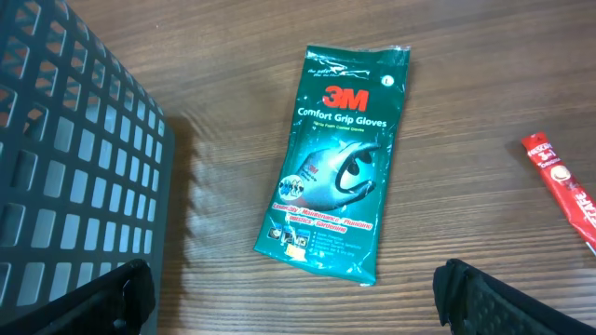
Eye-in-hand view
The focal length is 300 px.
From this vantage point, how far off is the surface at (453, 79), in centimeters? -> About 39 cm.
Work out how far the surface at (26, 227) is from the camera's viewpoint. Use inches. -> About 8 in.
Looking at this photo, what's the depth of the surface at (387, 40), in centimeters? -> About 42 cm.
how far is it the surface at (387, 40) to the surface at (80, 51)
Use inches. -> About 14 in.
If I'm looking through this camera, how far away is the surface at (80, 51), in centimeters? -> About 26 cm.
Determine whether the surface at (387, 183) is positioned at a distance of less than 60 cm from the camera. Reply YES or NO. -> YES.
